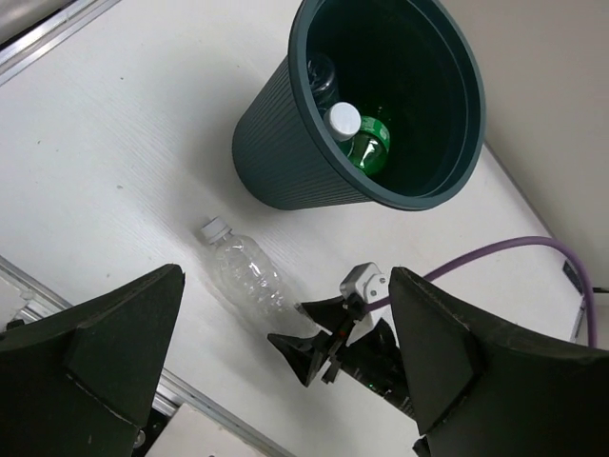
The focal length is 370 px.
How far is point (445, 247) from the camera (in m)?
0.700
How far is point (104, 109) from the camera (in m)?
0.443
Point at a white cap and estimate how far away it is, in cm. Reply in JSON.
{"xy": [341, 119], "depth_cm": 32.3}
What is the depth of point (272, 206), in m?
0.522
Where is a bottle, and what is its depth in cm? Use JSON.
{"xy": [245, 275], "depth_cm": 50.7}
